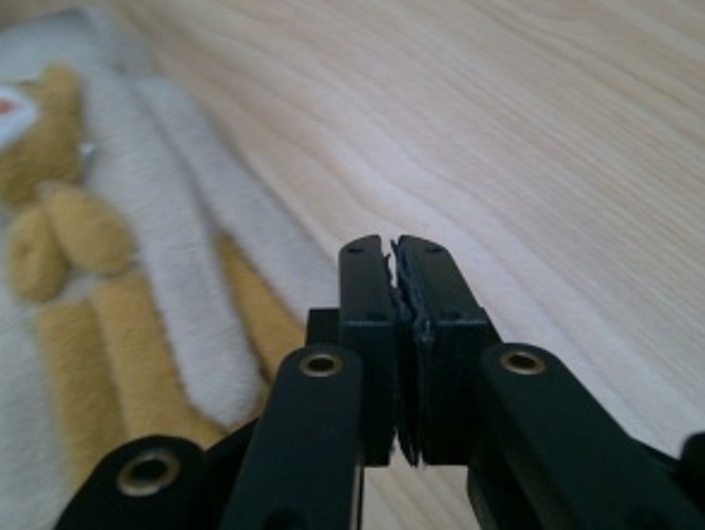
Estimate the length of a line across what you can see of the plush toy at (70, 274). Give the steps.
True size ≈ 3.6 cm
Edge pixels: (13, 294), (136, 252)
Size in pixels = sqrt((136 - 13)^2 + (294 - 252)^2) = 130 px
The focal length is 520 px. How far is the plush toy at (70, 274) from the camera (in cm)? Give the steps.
Depth = focal length * true size / size in pixels = 520 * 3.6 / 130 = 14.4 cm
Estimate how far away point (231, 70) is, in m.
0.235
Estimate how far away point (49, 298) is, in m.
0.147
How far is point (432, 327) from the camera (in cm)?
7.3
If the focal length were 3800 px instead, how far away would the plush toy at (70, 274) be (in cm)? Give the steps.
Depth = focal length * true size / size in pixels = 3800 * 3.6 / 130 = 105.2 cm
